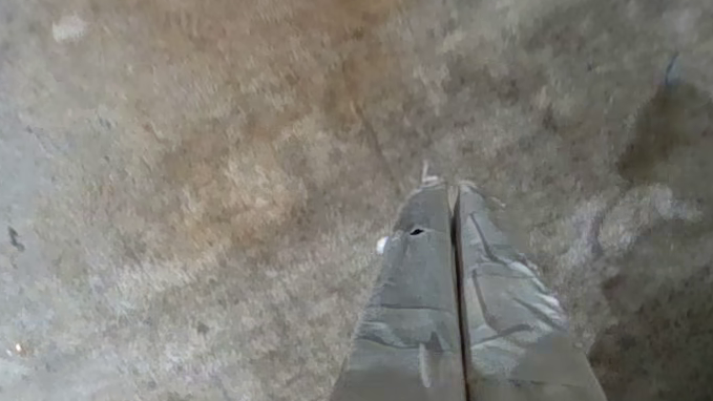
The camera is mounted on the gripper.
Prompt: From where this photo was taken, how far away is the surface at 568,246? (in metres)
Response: I'd say 0.51 metres.

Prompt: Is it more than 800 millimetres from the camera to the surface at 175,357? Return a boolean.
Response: false

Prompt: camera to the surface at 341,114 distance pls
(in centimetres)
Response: I'd say 52 centimetres.

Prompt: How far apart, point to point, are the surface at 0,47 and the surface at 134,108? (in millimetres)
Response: Roughly 113 millimetres in a straight line.

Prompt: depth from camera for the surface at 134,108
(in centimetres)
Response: It's 53 centimetres away.

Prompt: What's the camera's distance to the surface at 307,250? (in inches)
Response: It's about 21 inches away.

